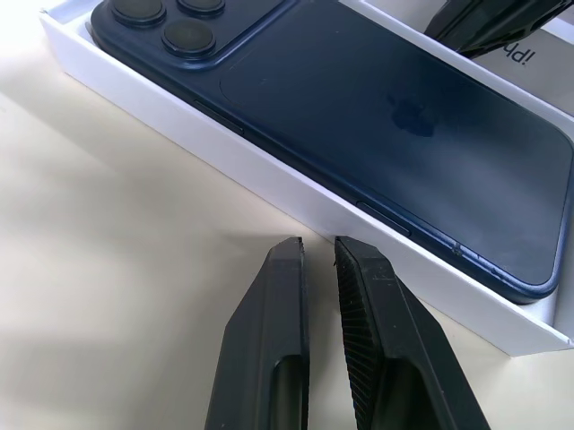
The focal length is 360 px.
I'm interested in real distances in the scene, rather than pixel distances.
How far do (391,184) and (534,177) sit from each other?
5.2cm

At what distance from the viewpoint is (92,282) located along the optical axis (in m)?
0.09

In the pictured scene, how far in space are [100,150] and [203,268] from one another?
0.05m

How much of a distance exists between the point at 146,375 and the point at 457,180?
9.8 cm

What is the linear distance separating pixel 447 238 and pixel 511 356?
0.147 ft

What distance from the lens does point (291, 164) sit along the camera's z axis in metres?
0.09

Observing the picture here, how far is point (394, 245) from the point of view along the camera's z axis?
9.2 centimetres

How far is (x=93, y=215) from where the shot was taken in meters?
0.10

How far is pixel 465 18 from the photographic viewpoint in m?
0.13

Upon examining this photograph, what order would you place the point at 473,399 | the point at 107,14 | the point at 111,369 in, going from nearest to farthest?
the point at 473,399 → the point at 111,369 → the point at 107,14

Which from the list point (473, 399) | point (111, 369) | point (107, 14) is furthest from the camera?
point (107, 14)

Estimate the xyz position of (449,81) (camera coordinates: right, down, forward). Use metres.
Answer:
(0.060, -0.050, 0.129)

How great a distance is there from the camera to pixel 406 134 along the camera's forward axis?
10.7 cm

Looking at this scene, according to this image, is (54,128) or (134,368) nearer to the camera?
(134,368)

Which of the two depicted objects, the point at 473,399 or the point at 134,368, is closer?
the point at 473,399

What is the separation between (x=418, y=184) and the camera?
9.8cm

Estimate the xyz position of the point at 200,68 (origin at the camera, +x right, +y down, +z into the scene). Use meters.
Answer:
(-0.025, -0.042, 0.098)

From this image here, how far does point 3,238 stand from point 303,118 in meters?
0.09

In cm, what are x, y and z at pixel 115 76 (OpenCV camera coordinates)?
(-4.9, -4.0, 9.9)

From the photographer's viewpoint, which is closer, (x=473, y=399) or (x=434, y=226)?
(x=473, y=399)

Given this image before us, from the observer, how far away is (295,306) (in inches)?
2.56

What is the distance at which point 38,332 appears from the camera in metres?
0.08

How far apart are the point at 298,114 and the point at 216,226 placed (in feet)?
0.13
